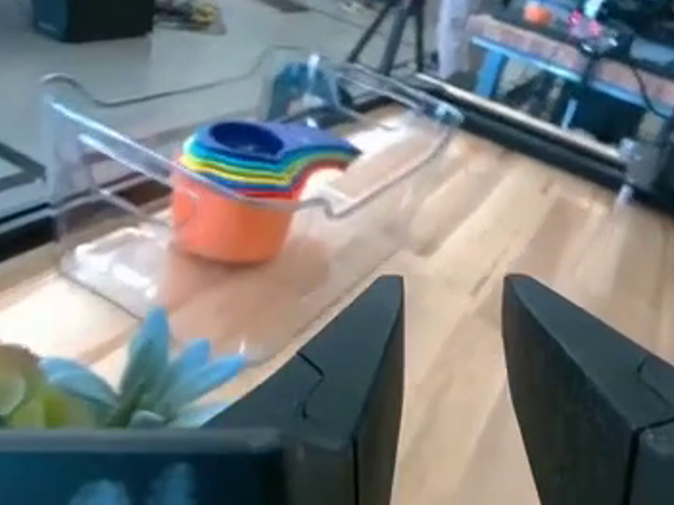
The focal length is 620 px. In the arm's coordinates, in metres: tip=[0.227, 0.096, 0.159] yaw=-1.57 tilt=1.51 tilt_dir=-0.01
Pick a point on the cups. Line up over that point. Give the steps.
Cups: pixel (242, 191)
Spot straight below the gripper: below the picture
Offset right in the picture ≈ -0.084 m
Offset up in the picture ≈ 0.247 m
Picture right, in the arm's axes = (cos(yaw), sin(yaw)) = (cos(-1.57), sin(-1.57)) = (0.001, -1.000)
Picture up, in the arm's axes = (-sin(yaw), cos(yaw)) = (1.000, 0.001)
Move = offset right * picture right + offset up * picture up = -0.084 * (0.001, -1.000) + 0.247 * (1.000, 0.001) = (0.247, 0.084) m
Target = tip + move = (0.227, 0.096) + (0.247, 0.084) = (0.474, 0.180) m
Distance to move = sqrt(0.247^2 + 0.084^2) = 0.261 m
Lined up before the move (within 0.02 m)? 0.261 >= 0.02, so no
